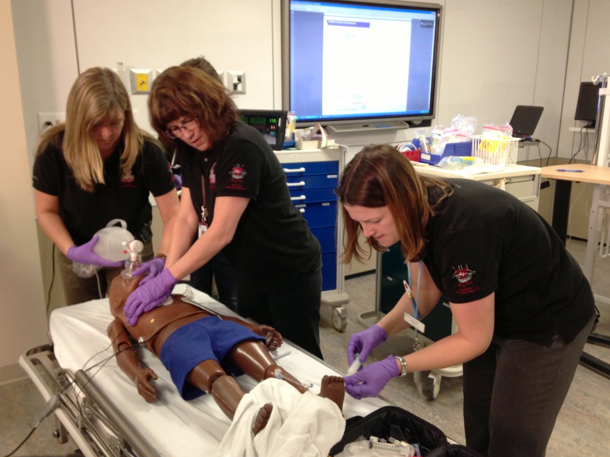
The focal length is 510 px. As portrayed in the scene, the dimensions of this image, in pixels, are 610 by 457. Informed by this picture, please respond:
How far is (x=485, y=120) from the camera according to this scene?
4388 mm

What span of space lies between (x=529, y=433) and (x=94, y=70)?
1.66 meters

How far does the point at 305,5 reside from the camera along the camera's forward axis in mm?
3260

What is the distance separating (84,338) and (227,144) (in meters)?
0.79

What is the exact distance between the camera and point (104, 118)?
166 cm

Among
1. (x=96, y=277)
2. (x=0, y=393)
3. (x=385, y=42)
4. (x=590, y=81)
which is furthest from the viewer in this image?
(x=590, y=81)

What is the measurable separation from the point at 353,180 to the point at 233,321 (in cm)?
66

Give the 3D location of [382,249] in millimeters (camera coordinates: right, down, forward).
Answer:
(191, 52, 1269)

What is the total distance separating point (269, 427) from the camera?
39.4 inches

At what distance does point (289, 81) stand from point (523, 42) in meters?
2.41

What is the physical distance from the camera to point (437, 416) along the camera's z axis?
2.26 meters

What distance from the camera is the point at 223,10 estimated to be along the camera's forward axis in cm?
303

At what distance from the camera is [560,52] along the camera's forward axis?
480 cm

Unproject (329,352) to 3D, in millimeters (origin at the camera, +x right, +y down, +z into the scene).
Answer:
(134, 675, 2803)

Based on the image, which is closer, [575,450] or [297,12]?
[575,450]

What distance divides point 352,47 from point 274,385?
288cm

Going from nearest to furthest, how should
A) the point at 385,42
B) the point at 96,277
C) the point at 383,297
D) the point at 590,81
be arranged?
1. the point at 96,277
2. the point at 383,297
3. the point at 385,42
4. the point at 590,81

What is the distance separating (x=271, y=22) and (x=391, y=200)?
2520 millimetres

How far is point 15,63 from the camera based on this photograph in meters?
2.19

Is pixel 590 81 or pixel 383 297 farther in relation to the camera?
pixel 590 81

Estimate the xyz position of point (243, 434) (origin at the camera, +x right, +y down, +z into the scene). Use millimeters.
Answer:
(-121, 406, 1014)

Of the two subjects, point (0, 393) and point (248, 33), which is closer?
point (0, 393)

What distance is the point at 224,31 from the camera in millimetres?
3059
